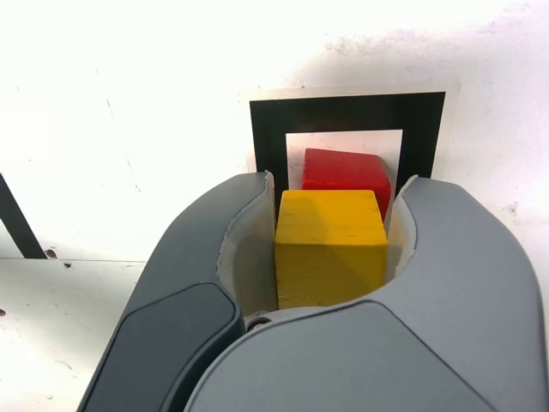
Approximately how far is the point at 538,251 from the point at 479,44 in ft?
0.434

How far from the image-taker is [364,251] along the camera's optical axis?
0.379 feet

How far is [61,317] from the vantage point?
0.945ft

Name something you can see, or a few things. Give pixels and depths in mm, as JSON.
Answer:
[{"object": "yellow cube", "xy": [330, 245], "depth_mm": 116}, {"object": "red cube", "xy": [343, 170], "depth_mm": 164}, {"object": "thin black strip", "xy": [17, 219], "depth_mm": 236}]

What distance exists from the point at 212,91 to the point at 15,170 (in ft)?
0.479

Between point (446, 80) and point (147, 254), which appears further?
point (147, 254)

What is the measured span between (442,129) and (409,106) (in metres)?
0.021

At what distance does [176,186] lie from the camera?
20.7 cm

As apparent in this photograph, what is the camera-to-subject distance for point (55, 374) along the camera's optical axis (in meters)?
0.339

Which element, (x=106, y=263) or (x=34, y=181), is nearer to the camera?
(x=34, y=181)

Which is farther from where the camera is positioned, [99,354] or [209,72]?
[99,354]

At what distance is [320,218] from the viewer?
0.129 metres

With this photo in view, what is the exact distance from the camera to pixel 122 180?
0.687 ft

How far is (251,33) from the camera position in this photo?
0.159m

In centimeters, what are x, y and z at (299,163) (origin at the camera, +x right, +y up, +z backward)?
(1.6, 2.4, -19.0)

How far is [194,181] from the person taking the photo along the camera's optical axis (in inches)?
8.03

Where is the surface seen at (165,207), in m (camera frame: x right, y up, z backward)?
(-0.069, 0.000, -0.216)

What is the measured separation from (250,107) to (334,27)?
0.056 m
